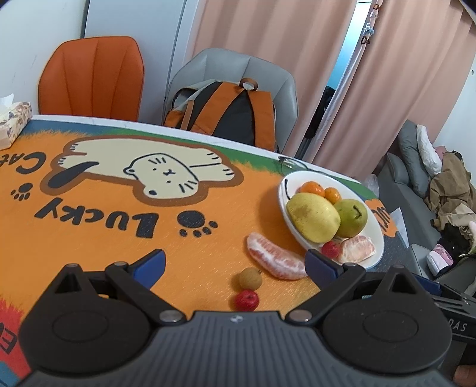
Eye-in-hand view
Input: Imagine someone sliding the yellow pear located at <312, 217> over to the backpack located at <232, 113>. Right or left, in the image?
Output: left
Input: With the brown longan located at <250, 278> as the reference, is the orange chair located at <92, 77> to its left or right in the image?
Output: left
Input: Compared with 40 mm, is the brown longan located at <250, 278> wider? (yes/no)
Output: No
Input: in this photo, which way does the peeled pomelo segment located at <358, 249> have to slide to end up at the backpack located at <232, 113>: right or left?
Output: left
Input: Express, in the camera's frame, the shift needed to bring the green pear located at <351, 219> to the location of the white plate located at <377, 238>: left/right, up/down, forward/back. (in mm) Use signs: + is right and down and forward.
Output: 77, 39, 35
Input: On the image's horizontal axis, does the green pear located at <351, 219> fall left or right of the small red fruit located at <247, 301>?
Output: right
